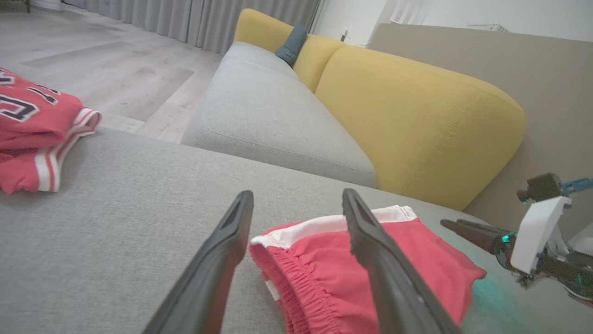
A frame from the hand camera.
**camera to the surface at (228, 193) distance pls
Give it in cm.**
29.3

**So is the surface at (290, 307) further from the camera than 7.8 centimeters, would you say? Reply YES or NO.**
YES

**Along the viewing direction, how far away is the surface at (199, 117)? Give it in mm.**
568

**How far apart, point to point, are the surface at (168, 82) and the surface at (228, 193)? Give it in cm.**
169.1

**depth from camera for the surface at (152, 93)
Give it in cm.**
136.5

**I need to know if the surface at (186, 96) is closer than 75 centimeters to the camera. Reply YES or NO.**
NO

